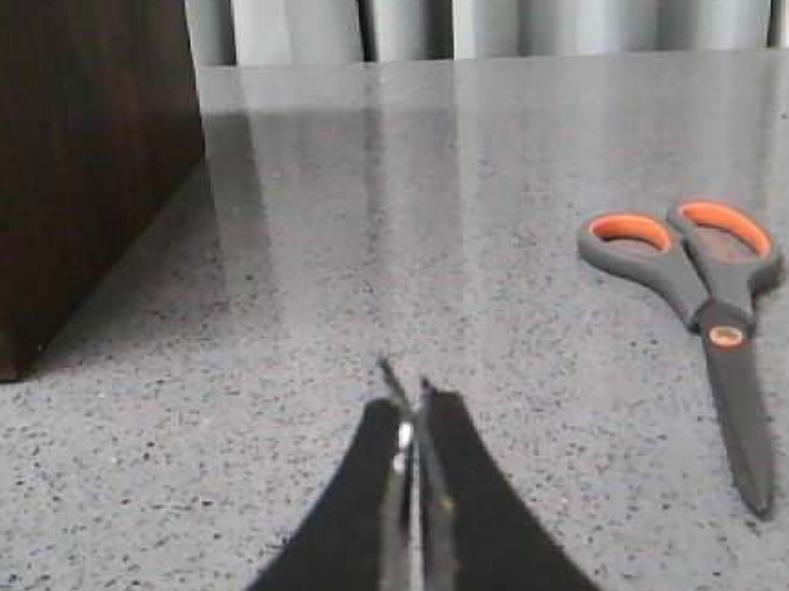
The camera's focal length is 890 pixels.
1. Find the left/right offset of the scissors at x=711, y=319 relative to the tips of the gripper. Use inches. A rough figure will do.
4 inches to the right
2. What is the forward (approach-axis) distance from the jaw tips to the scissors at x=711, y=319 (inches)? A rough figure will do.
about 7 inches
